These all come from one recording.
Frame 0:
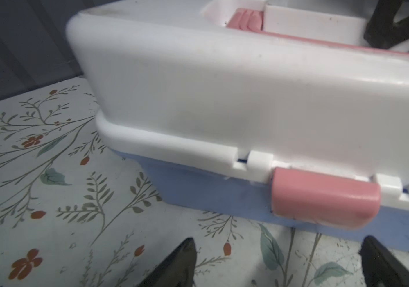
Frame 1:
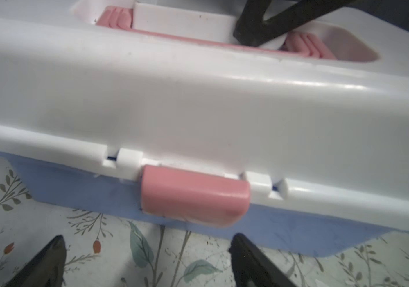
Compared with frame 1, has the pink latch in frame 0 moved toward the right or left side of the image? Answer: right
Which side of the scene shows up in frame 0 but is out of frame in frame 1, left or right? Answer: left
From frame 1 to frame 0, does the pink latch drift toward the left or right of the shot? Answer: right
